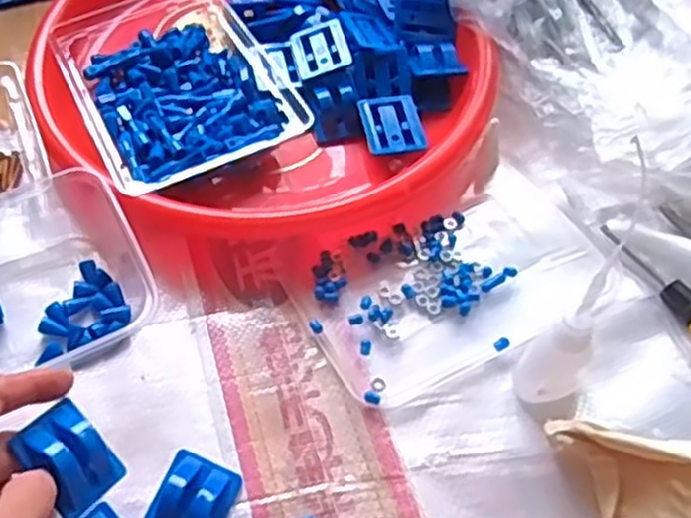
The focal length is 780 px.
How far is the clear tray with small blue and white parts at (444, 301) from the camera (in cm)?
42.6
